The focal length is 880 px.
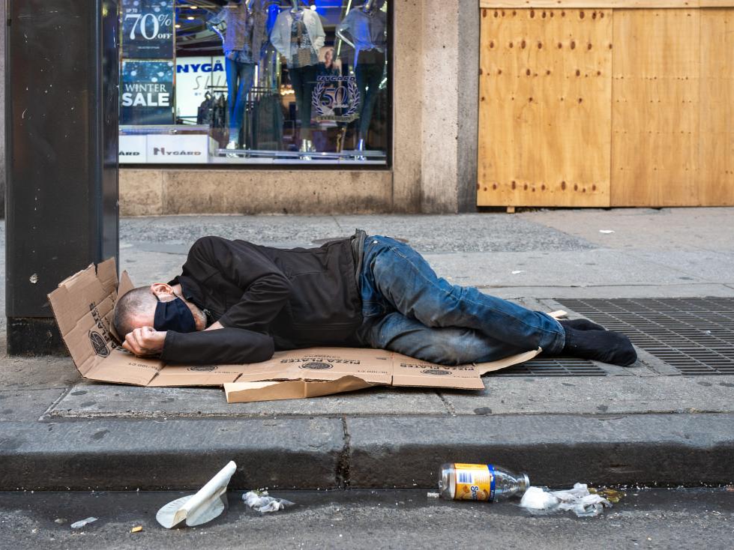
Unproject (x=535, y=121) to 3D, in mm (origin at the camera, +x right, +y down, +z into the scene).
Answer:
(1788, -1633, 9274)

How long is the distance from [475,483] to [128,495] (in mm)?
1103

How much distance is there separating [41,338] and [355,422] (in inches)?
62.2

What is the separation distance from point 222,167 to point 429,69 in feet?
8.06

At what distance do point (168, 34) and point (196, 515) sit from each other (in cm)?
779

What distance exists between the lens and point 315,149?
9.60m

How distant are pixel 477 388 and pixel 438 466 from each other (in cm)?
54

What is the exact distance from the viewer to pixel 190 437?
9.49 feet

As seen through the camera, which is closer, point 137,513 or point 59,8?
point 137,513

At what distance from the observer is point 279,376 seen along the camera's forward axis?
3.33m

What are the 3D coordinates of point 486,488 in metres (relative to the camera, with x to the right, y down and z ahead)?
(0.37, 0.67, 2.73)

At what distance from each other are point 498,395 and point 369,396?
19.6 inches

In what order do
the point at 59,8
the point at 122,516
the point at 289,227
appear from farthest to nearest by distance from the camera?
the point at 289,227 > the point at 59,8 > the point at 122,516

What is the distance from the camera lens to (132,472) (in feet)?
9.20

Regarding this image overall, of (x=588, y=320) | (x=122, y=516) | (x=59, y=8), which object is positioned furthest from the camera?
(x=588, y=320)

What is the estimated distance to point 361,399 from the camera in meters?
3.28

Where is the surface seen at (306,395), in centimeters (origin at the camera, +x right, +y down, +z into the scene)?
(-23, 45, 328)

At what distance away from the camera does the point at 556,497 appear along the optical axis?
2.77 metres

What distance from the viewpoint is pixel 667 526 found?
260cm

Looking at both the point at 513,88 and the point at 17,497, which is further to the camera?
the point at 513,88

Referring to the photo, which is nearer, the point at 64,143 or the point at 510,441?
the point at 510,441

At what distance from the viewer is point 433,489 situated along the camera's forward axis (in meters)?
2.87

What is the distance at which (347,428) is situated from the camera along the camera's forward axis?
117 inches
